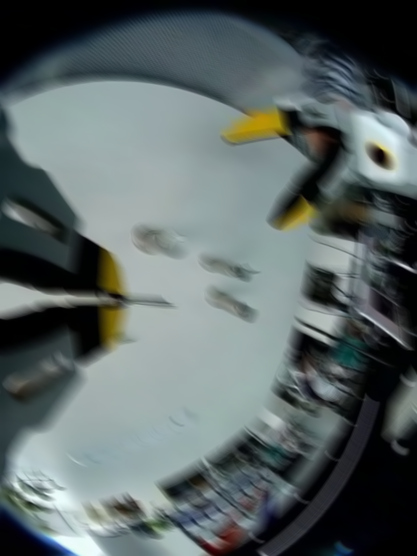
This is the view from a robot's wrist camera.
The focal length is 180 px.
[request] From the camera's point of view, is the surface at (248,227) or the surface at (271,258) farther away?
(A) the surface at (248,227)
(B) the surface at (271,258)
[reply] (B) the surface at (271,258)
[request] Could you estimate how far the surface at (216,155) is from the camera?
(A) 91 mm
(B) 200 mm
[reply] (B) 200 mm
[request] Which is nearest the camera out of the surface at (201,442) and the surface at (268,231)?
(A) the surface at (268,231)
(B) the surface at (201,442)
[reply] (A) the surface at (268,231)
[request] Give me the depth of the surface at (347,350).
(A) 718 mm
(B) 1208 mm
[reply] (B) 1208 mm
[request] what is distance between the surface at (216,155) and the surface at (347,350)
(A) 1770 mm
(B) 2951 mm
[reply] (A) 1770 mm
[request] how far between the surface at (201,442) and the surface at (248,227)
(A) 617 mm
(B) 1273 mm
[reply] (A) 617 mm
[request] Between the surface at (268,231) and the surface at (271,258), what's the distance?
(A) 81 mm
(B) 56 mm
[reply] (B) 56 mm
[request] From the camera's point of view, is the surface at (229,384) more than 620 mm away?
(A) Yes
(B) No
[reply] (B) No
